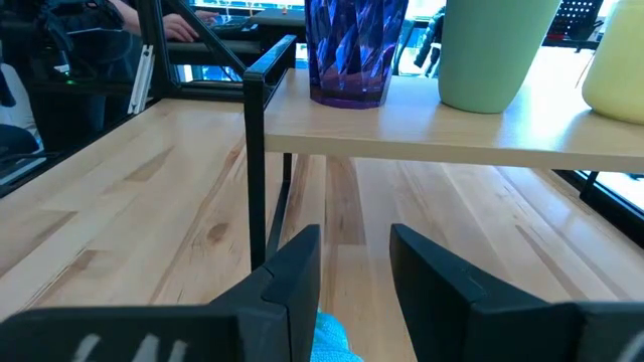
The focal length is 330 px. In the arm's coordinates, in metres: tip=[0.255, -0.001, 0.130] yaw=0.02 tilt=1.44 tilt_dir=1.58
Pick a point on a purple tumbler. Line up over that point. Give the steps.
Purple tumbler: at (352, 25)
Spot straight below the gripper: below the image
Offset right in the image ≈ -0.001 m
Offset up in the image ≈ 0.150 m
Image right, in the arm's axes = (cos(yaw), sin(yaw)) = (cos(0.02), sin(0.02)) = (1.000, 0.020)
Image up, in the arm's axes = (-sin(yaw), cos(yaw)) = (-0.020, 1.000)
Move = offset right * image right + offset up * image up = -0.001 * (1.000, 0.020) + 0.150 * (-0.020, 1.000) = (-0.004, 0.150) m
New position = tip + move = (0.255, -0.001) + (-0.004, 0.150) = (0.251, 0.149) m
Distance to move = sqrt((-0.004)^2 + 0.150^2) = 0.150 m
Lined up before moving (within 0.02 m)? 0.150 >= 0.02, so no
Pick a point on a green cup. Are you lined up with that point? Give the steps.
Green cup: at (495, 29)
Spot straight below the gripper: below the image
Offset right in the image ≈ 0.096 m
Offset up in the image ≈ 0.154 m
Image right, in the arm's axes = (cos(yaw), sin(yaw)) = (cos(0.02), sin(0.02)) = (1.000, 0.020)
Image up, in the arm's axes = (-sin(yaw), cos(yaw)) = (-0.020, 1.000)
Move = offset right * image right + offset up * image up = 0.096 * (1.000, 0.020) + 0.154 * (-0.020, 1.000) = (0.093, 0.156) m
New position = tip + move = (0.255, -0.001) + (0.093, 0.156) = (0.348, 0.155) m
Distance to move = sqrt(0.093^2 + 0.156^2) = 0.182 m
Lined up (within 0.02 m)? 0.182 >= 0.02, so no
